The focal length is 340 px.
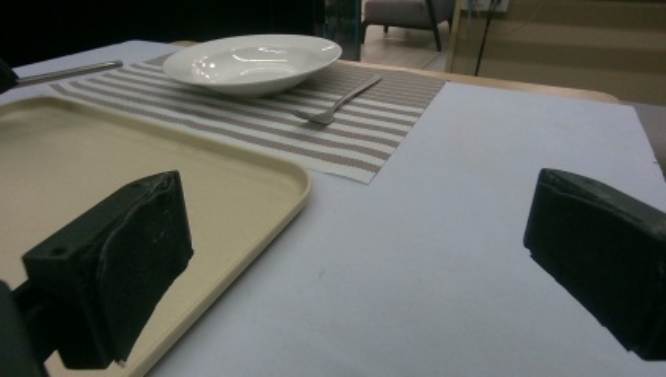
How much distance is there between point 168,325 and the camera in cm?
15.8

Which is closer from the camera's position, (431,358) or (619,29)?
(431,358)

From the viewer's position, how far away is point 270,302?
0.17m

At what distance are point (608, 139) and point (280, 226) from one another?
0.29 m

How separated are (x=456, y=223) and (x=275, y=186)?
4.93 inches

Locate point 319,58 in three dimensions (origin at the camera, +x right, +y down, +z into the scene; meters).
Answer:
(-0.016, -0.162, 0.426)

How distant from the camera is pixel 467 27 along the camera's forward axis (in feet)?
4.47

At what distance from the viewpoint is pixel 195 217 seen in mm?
222

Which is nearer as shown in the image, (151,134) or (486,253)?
(486,253)

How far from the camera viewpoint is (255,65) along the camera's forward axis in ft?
1.55

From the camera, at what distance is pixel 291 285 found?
18.0 centimetres

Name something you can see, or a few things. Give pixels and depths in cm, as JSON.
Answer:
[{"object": "plate", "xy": [252, 63], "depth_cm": 47.3}]

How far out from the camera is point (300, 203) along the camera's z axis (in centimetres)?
21.5

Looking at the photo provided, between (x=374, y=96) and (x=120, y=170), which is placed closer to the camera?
(x=120, y=170)

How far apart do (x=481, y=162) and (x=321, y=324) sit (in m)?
0.18

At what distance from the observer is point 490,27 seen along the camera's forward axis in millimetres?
1329

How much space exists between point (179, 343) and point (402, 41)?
3627 mm

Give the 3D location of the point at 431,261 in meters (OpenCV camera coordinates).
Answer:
(0.055, 0.041, 0.189)
